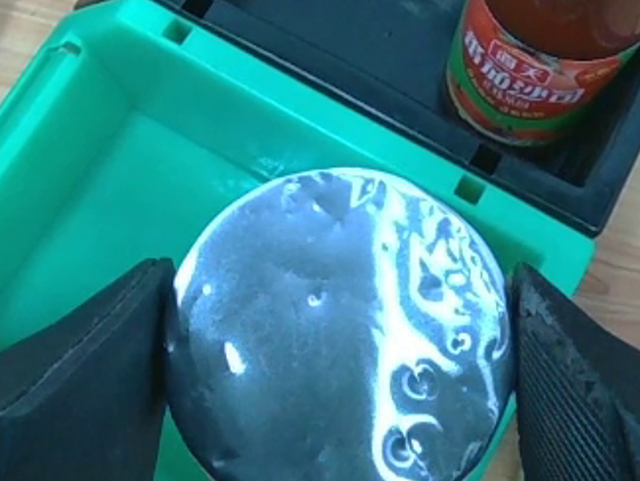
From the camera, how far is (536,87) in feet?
0.775

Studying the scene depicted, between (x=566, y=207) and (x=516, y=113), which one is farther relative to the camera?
(x=516, y=113)

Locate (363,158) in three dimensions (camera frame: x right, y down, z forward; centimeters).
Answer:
(1.2, -2.2, 22.1)

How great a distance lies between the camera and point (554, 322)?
0.111 metres

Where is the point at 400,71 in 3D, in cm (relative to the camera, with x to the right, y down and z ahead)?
(3.0, -6.2, 30.7)

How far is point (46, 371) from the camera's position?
98mm

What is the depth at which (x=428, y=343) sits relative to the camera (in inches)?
5.16

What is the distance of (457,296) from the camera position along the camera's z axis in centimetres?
13.3

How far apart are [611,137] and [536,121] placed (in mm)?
39

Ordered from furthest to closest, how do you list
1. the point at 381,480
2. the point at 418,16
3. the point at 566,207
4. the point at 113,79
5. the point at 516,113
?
1. the point at 418,16
2. the point at 113,79
3. the point at 516,113
4. the point at 566,207
5. the point at 381,480

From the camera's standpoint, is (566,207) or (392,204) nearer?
(392,204)

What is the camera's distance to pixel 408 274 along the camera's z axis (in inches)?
5.26

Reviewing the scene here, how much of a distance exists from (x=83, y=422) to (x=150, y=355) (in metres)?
0.026

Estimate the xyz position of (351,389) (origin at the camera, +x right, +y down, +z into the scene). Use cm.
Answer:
(0.5, 2.2, 13.0)

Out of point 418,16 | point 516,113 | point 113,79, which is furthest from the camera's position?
point 418,16

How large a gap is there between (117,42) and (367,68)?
9.8cm

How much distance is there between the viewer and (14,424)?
8.5 centimetres

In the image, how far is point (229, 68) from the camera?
8.87 inches

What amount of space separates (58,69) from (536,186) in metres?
0.150

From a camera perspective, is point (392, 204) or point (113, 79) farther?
point (113, 79)

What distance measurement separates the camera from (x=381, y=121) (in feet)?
0.727

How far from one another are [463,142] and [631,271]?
106 millimetres

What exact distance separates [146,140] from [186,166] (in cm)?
1.7
